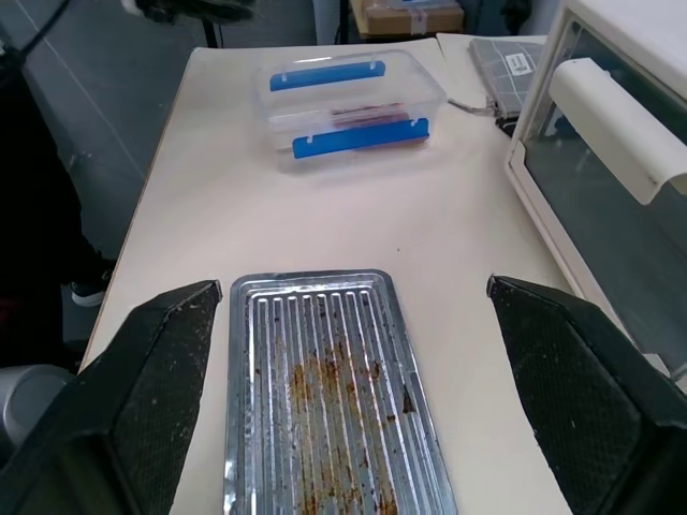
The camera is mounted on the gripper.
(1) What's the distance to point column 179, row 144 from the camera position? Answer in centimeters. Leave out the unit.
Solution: 49.8
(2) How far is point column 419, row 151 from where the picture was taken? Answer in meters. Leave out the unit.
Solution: 0.499
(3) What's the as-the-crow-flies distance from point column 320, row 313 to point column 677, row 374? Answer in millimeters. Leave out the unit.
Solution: 243
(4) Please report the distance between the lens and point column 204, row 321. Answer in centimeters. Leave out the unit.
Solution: 9.0
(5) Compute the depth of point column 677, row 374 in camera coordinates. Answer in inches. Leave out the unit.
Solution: 10.2
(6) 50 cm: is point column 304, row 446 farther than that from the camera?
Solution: no
